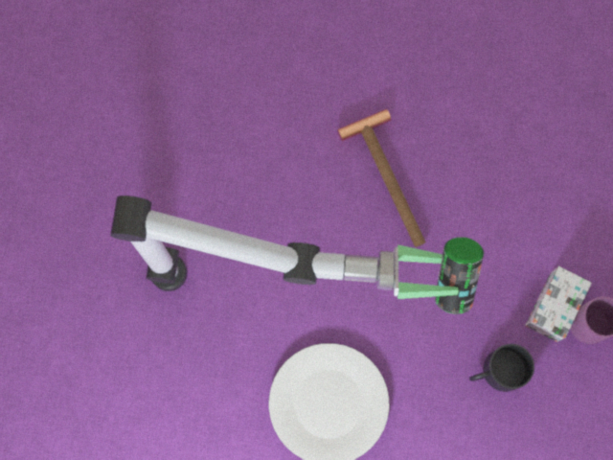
Prompt: Say the depth of the mug at x=507, y=368.
Response: 2.05 m.

Prompt: I need to know: is the hammer at x=384, y=168 nearer the camera than the can at x=460, y=273 is?
Response: no

Prompt: Camera distance of the plate at x=329, y=403?
Response: About 2.04 m.

